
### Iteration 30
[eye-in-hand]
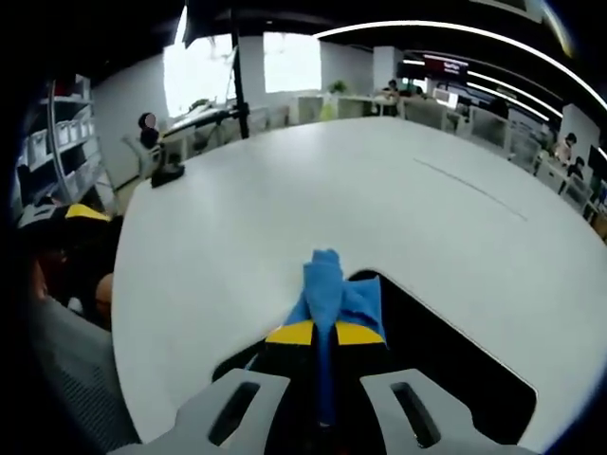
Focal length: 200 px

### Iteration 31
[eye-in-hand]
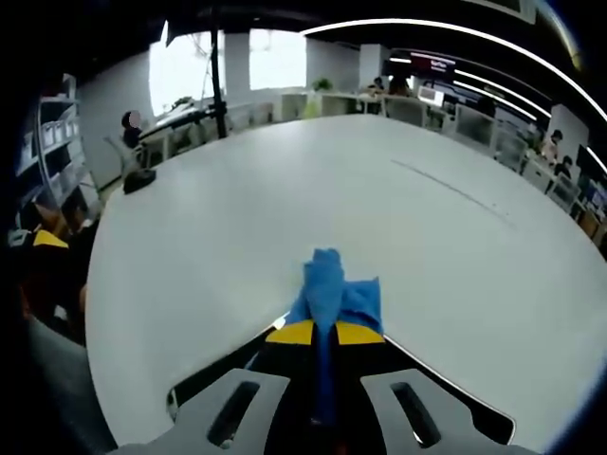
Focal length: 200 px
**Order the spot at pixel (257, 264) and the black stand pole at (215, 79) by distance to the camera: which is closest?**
spot at pixel (257, 264)

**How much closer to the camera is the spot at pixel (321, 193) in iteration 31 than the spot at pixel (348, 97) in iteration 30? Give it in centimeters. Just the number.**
286.4

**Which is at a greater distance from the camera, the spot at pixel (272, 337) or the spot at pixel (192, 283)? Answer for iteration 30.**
spot at pixel (192, 283)

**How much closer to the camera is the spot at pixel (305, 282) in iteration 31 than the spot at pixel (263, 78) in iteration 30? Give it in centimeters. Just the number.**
352.3

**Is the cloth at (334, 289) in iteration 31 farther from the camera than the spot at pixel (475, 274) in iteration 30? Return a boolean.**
False

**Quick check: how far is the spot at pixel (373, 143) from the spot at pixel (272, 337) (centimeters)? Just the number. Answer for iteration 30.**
51.3

